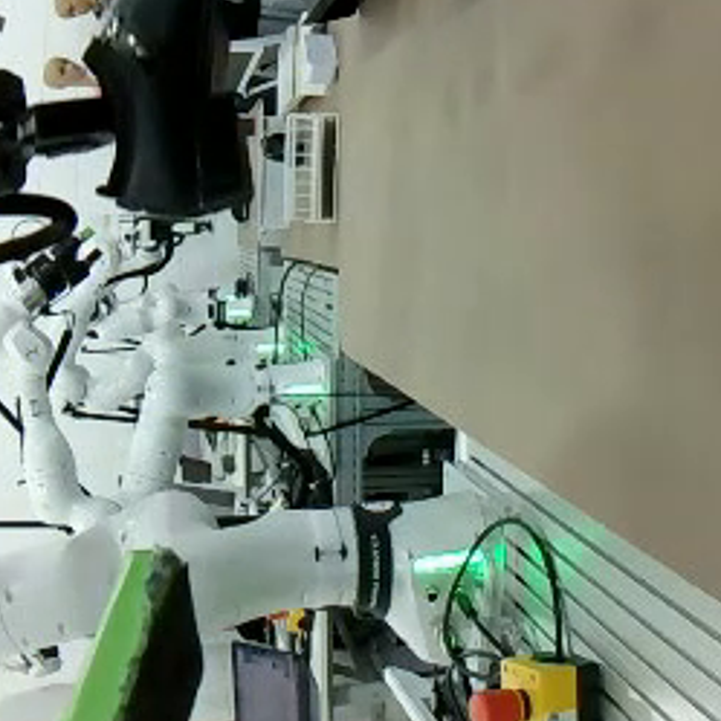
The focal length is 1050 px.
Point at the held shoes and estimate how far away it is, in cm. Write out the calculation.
Position in the image: (169, 44)
Edge pixels: (95, 35), (225, 19)
Apparent size = √((225 - 95)² + (35 - 19)²) = 131 px
Real size ≈ 9.2 cm
Depth = focal length × real size / apparent size = 1050 × 9.2 / 131 = 73.7 cm
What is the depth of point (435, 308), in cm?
86.3
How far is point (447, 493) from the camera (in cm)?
124.5
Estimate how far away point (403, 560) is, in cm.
109.4
